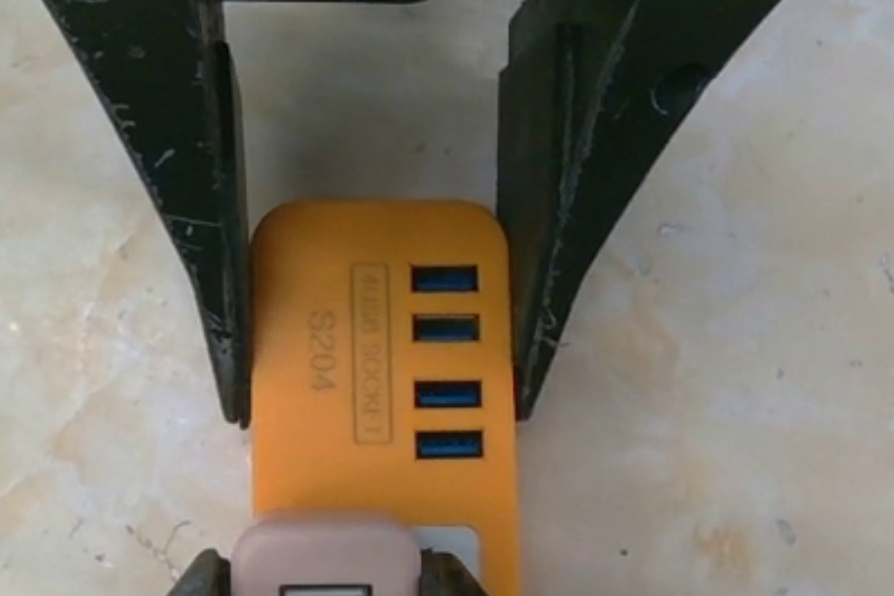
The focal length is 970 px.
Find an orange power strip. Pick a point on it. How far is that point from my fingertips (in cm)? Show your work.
Where the fingertips would meet: pixel (340, 577), depth ≈ 14.9 cm
Orange power strip: pixel (382, 274), depth ≈ 17.9 cm
Forward = object depth − fingertip depth = 17.9 − 14.9 = 3.0 cm
Right of the fingertips ≈ 0.7 cm
Down from the fingertips ≈ -5.2 cm
Straight-line distance = √(forward² + right² + down²) = √(3.0² + 0.7² + (-5.2)²) = 6.0 cm
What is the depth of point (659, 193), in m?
0.215
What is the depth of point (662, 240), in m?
0.214
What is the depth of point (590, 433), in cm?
21.1
